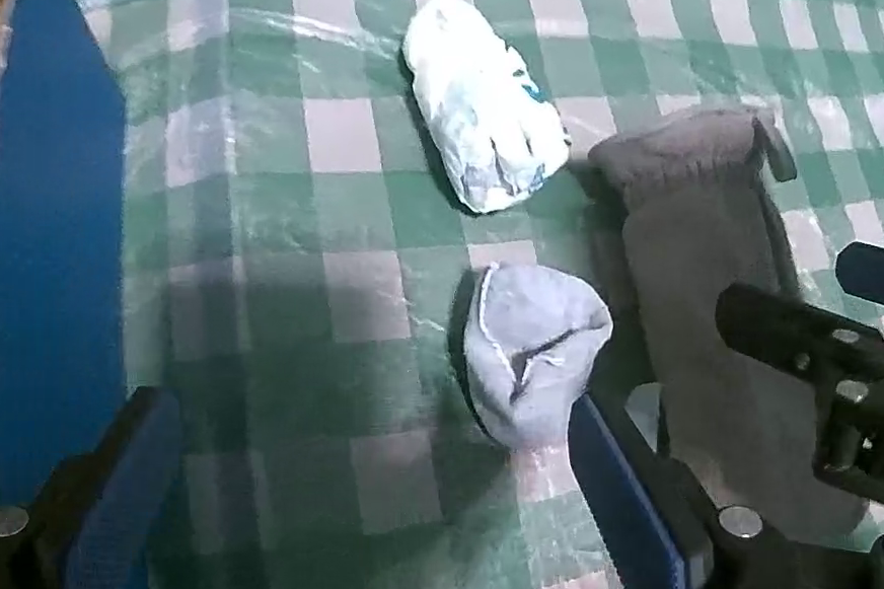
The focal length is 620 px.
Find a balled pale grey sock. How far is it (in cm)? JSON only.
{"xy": [533, 352], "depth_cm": 19.7}
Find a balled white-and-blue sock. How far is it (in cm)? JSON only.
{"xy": [483, 108], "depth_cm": 22.4}
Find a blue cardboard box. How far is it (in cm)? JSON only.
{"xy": [52, 195], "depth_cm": 16.1}
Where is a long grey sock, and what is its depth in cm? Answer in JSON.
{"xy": [711, 276], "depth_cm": 21.0}
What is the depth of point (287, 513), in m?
0.192
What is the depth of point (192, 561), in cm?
18.4
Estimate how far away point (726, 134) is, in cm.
21.9
